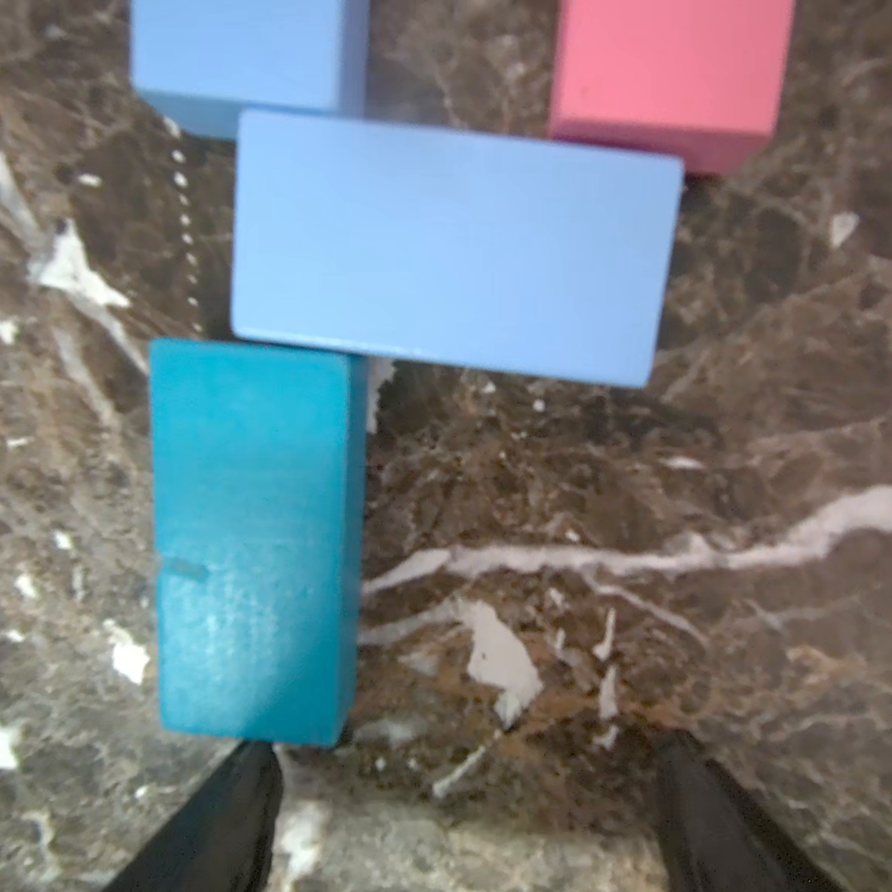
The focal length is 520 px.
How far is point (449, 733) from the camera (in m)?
0.10
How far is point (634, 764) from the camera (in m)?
0.10
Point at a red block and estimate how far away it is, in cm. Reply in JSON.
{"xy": [668, 79], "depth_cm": 6.8}
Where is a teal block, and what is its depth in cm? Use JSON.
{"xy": [256, 413], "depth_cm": 7.7}
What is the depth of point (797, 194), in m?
0.08
